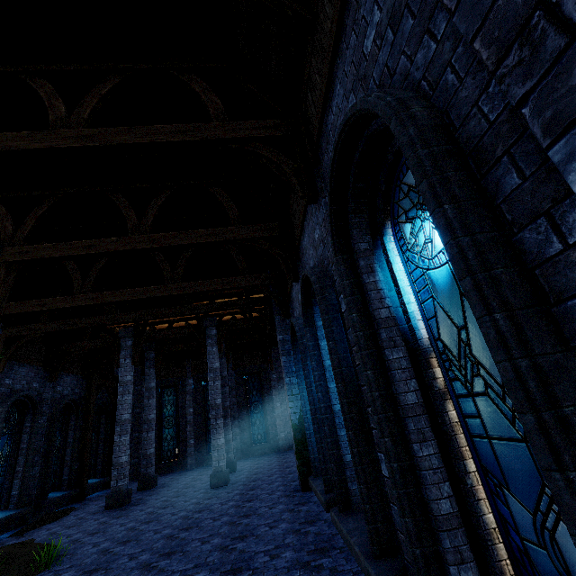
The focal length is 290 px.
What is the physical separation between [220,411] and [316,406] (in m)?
7.81

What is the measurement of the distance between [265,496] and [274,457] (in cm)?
882

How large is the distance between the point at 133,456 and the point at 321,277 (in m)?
20.6

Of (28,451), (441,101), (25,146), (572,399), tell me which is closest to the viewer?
(572,399)

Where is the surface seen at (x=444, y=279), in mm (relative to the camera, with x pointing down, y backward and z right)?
(-75, -2527, 1370)

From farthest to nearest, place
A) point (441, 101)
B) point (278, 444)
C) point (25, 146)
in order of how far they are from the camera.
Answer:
point (278, 444) → point (25, 146) → point (441, 101)

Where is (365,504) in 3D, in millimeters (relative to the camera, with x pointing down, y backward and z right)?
(2594, -3451, 933)

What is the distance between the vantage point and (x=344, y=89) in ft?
10.5

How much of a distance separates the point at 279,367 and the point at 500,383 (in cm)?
2026

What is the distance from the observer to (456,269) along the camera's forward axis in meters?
1.41

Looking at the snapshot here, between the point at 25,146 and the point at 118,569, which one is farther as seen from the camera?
the point at 118,569

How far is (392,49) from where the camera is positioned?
2199mm

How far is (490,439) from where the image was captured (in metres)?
2.22

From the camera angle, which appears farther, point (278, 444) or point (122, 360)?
point (278, 444)

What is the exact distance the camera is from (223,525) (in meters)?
7.20

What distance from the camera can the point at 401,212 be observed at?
3.07 meters

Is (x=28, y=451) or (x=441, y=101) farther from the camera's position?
(x=28, y=451)

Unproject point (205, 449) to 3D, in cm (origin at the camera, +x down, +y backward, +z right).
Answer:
(1082, -1930, -552)

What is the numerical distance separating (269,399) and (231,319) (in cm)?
882

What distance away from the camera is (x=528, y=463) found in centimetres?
191

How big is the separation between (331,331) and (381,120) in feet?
9.16

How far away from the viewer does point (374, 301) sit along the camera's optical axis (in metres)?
3.01

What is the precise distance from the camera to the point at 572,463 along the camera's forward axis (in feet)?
3.39
